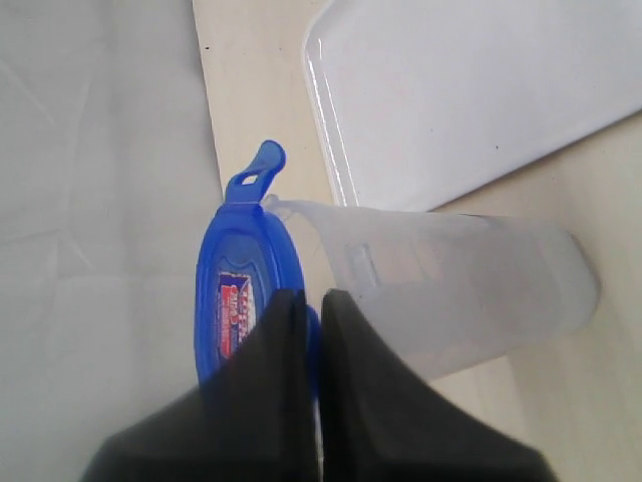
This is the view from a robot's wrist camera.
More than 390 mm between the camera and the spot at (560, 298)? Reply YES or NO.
NO
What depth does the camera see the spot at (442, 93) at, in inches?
12.6 in
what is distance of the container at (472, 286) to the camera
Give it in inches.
7.5 in
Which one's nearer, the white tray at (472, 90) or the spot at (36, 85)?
The white tray at (472, 90)
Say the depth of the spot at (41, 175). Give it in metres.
0.491 m
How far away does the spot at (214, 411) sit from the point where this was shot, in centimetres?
6.5 cm
